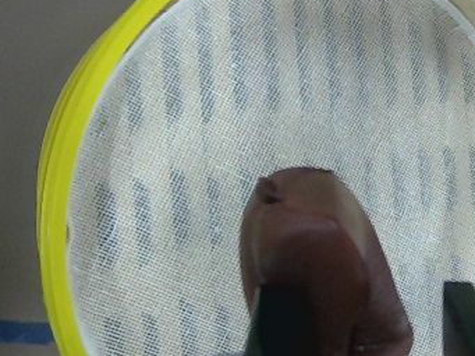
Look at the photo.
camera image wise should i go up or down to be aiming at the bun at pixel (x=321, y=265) Up.
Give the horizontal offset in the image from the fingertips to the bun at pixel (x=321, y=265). Left 1.1 centimeters.
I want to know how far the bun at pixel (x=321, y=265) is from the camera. 14.7 centimeters.
